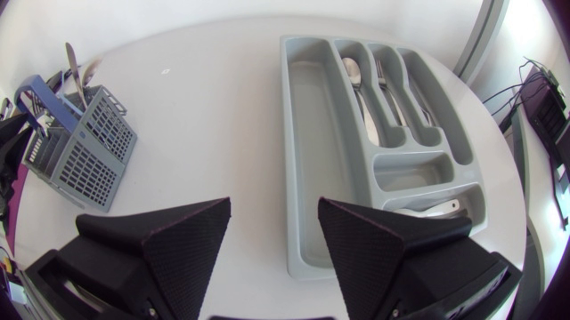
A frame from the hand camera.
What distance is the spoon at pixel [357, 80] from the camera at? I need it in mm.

approx. 311 millimeters

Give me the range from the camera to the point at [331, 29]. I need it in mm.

approx. 453 millimeters

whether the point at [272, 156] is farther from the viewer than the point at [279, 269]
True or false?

true

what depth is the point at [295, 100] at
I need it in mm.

approx. 303 millimeters

